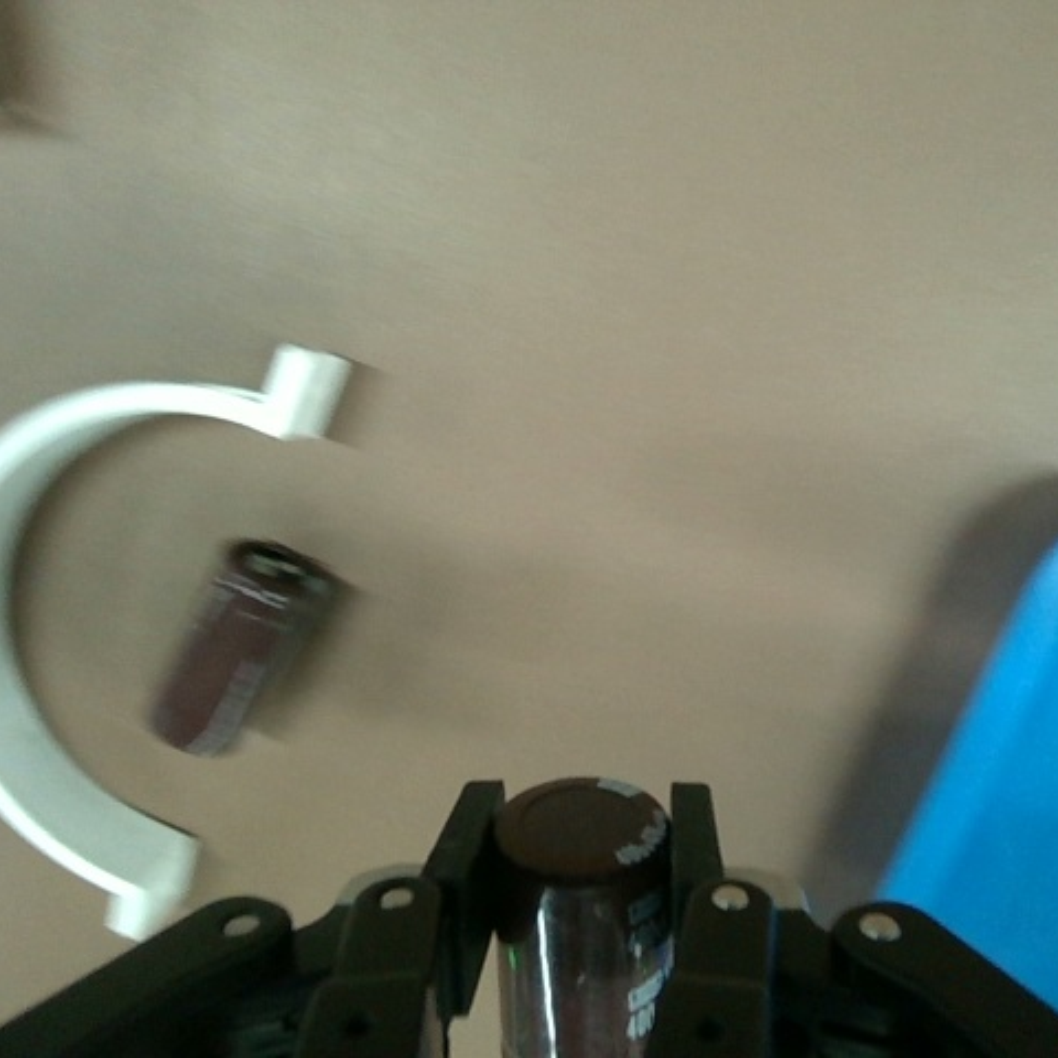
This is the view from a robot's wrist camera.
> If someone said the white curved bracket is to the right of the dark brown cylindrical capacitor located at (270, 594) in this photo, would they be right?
No
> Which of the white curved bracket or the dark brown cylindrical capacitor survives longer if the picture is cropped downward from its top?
The white curved bracket
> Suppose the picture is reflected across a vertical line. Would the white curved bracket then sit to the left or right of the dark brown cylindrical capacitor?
Right
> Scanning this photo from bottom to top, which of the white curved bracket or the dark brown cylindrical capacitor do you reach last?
The dark brown cylindrical capacitor
